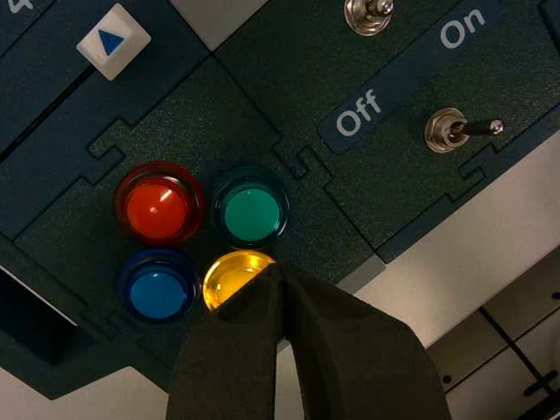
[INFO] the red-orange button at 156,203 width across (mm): 21
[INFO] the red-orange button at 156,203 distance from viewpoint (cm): 13.2
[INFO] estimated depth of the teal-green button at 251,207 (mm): 136
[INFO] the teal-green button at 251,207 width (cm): 2.0
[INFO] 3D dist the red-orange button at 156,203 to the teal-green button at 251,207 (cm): 3.3
